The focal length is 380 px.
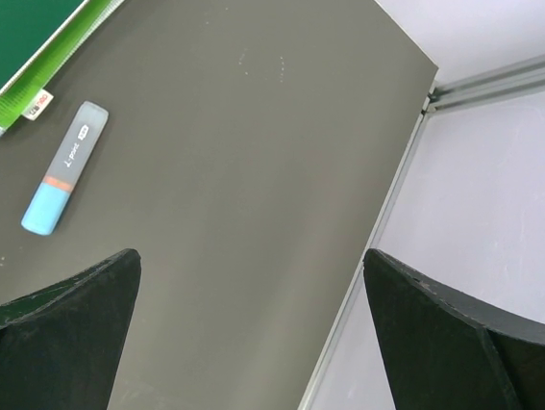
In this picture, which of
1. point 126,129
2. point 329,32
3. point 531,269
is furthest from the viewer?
point 329,32

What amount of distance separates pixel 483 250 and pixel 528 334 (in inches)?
15.45

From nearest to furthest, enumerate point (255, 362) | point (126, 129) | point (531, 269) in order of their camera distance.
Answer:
1. point (126, 129)
2. point (531, 269)
3. point (255, 362)

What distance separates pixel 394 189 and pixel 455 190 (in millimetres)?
81

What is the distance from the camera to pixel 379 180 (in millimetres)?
504

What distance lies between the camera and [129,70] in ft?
1.130

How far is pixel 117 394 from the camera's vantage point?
343 mm

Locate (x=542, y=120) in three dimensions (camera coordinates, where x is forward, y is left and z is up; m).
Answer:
(0.440, -0.311, 0.097)

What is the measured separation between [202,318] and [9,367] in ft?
1.068

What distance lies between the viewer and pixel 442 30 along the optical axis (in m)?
0.489

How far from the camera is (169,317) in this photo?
0.366m

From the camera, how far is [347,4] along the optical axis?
1.538 feet

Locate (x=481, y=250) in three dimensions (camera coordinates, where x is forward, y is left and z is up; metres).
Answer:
(0.421, -0.231, -0.051)

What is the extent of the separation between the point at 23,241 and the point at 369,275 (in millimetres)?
293

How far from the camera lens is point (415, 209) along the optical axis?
1.720 feet

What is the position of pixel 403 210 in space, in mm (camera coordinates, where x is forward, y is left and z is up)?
(540, -185, -8)

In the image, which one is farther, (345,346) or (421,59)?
(421,59)

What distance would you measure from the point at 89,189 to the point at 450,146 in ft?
1.518

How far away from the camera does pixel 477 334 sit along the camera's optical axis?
75 millimetres

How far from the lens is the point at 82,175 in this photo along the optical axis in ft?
1.069

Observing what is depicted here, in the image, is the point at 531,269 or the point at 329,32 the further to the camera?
the point at 329,32

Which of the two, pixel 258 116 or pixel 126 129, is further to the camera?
pixel 258 116

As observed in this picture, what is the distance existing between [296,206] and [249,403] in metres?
0.228
